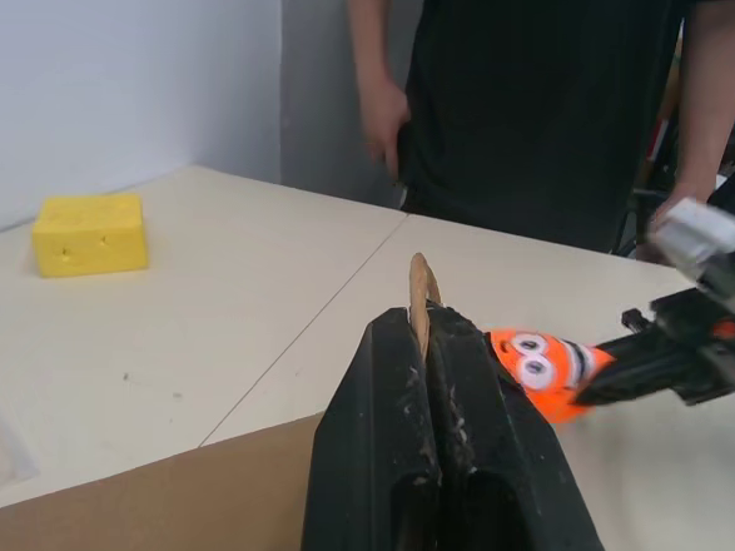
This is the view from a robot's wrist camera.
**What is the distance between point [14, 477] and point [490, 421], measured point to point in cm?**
Measured in 3D, the distance from point [14, 477] to point [490, 421] is 34.3 cm.

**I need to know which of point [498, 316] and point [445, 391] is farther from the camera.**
Of point [498, 316] and point [445, 391], the one with the larger depth is point [498, 316].

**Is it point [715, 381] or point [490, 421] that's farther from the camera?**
Between point [715, 381] and point [490, 421], the one lying at greater depth is point [715, 381].

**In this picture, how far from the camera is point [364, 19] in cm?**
In camera coordinates, point [364, 19] has a depth of 73.2 cm.

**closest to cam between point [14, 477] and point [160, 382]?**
Between point [14, 477] and point [160, 382], the one closer to the camera is point [14, 477].

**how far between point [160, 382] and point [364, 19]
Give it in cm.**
As the crow flies, point [160, 382] to point [364, 19] is 60.4 cm.

